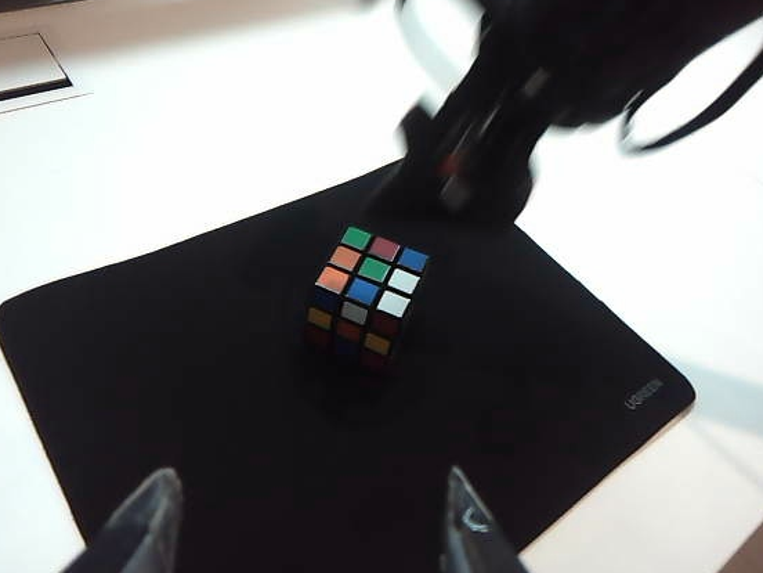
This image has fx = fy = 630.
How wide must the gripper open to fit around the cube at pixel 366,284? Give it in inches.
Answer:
About 2.2 in, judging by the image.
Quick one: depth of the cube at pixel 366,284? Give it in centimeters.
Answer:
Depth: 36.9 cm.
